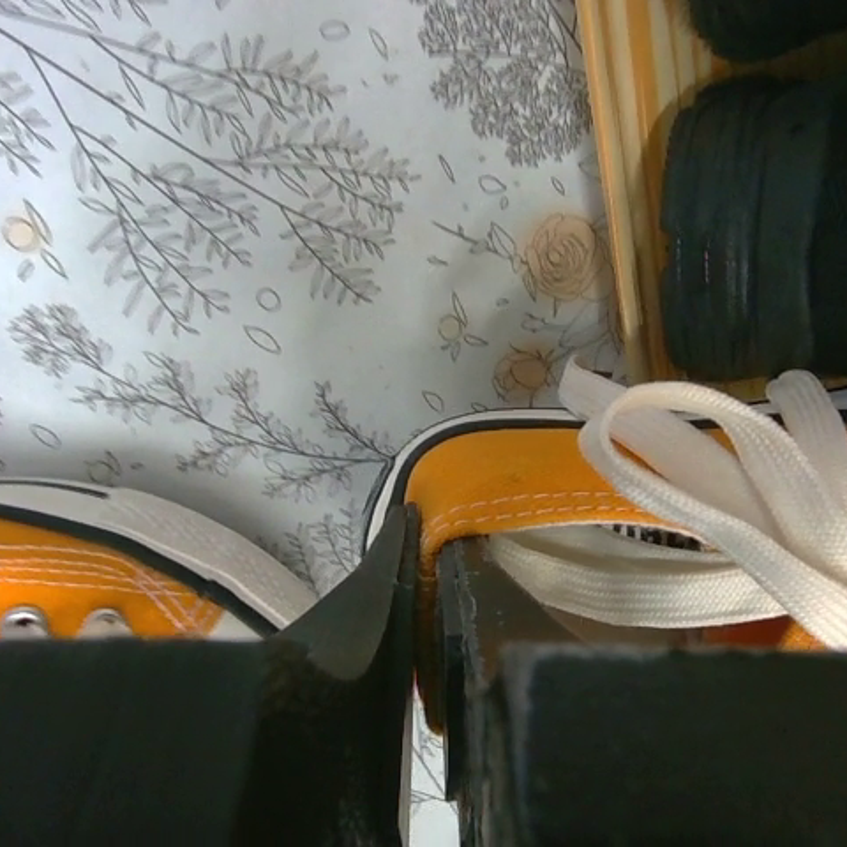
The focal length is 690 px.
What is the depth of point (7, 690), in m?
0.032
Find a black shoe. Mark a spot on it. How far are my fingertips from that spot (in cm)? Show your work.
Where the fingertips would meet: pixel (431, 518), depth ~ 14.9 cm
Black shoe: pixel (826, 216), depth ~ 15.8 cm
Ahead = object depth - fingertip depth = 15.8 - 14.9 = 0.9 cm
Right of the fingertips ~ 9.1 cm
Down from the fingertips ~ -6.9 cm
Straight-line distance = sqrt(ahead**2 + right**2 + down**2) = sqrt(0.9**2 + 9.1**2 + (-6.9)**2) = 11.5 cm
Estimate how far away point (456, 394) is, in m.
0.220
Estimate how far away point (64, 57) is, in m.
0.163
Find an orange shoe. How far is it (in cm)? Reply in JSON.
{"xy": [810, 537], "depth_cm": 12.4}
